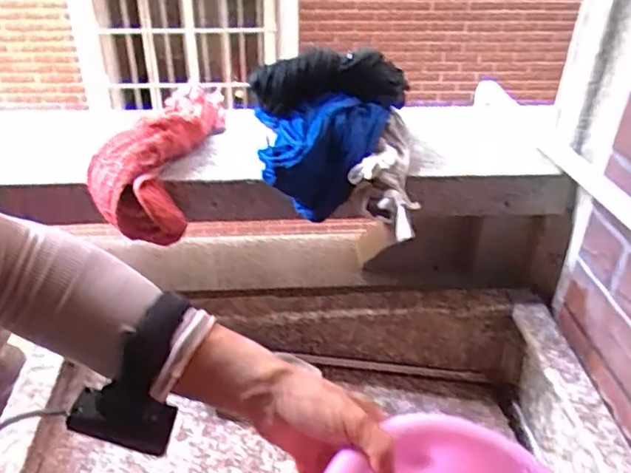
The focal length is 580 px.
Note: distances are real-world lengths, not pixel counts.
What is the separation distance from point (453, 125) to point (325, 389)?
0.585 m

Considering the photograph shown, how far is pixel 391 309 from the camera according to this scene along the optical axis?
27.68 inches

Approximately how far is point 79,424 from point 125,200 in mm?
261

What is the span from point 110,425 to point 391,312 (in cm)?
38.6

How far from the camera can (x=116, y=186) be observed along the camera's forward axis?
0.589 meters

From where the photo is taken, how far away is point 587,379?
0.613 meters

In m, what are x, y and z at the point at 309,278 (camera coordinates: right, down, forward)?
(-0.008, 0.058, 0.805)

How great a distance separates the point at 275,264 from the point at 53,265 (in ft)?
1.487

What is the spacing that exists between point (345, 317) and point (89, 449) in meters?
0.311

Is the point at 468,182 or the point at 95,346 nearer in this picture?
the point at 95,346

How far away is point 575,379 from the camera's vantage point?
61.5 centimetres

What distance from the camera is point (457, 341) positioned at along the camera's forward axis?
0.747 meters

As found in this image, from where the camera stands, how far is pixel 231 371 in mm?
393

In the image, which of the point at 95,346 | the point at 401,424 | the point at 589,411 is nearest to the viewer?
the point at 95,346

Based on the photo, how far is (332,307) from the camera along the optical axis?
0.710 meters

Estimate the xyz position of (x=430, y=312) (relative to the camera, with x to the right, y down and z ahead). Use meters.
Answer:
(0.140, 0.093, 0.711)

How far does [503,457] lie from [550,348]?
21.7cm

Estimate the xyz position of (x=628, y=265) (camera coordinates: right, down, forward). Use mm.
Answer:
(299, 28, 558)

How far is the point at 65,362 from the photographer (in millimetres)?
647

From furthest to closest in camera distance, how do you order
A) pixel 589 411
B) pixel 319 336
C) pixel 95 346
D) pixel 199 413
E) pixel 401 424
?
pixel 319 336, pixel 199 413, pixel 589 411, pixel 401 424, pixel 95 346

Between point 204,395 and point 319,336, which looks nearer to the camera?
point 204,395

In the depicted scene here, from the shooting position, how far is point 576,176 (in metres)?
0.613

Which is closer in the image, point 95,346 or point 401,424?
point 95,346
